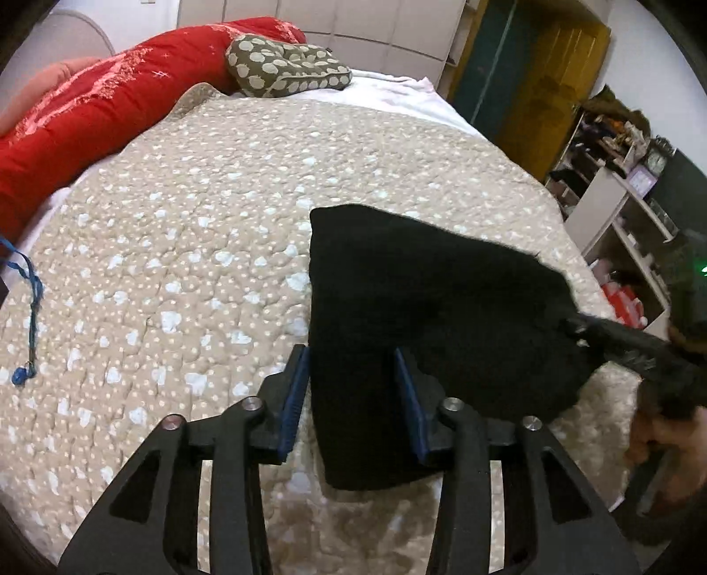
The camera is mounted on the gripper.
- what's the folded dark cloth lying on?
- the quilt on the bed
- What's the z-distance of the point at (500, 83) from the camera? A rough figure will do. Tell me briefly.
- In camera coordinates, the point at (500, 83) has a depth of 208 centimeters.
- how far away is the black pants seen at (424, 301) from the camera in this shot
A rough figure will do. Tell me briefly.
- The depth of the black pants seen at (424, 301) is 16 centimeters.
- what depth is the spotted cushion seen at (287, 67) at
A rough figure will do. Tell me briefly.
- In camera coordinates, the spotted cushion seen at (287, 67) has a depth of 48 centimeters.
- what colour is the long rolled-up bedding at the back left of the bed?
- it's bright red.
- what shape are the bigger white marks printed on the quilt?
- heart shapes
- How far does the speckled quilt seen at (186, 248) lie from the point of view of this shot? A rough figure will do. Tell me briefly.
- From the lens, the speckled quilt seen at (186, 248) is about 19 centimeters away.
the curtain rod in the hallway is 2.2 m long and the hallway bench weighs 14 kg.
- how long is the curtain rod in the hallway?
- the curtain rod in the hallway is 2.2 m long.
